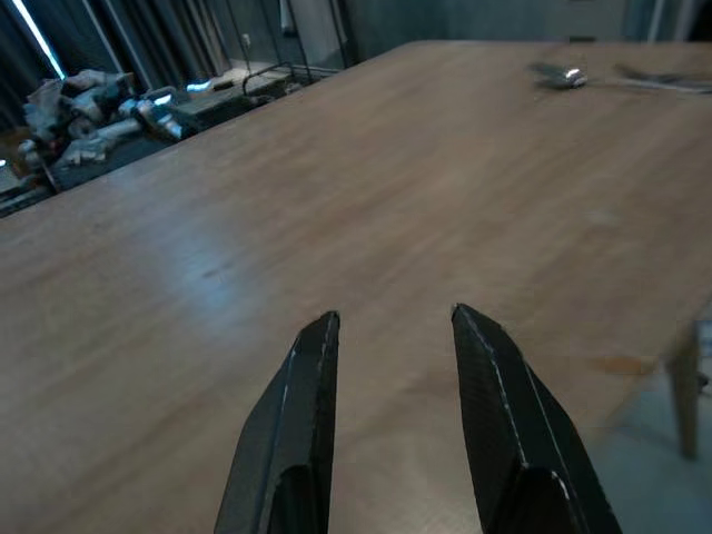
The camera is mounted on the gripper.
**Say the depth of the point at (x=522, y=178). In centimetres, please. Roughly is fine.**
The depth is 35cm.

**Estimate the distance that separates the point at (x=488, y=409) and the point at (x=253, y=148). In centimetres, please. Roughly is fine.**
Roughly 51cm in a straight line.

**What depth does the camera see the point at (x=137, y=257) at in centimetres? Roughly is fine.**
Maybe 38cm.

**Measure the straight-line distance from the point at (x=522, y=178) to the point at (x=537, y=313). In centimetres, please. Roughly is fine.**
It comes to 15cm.

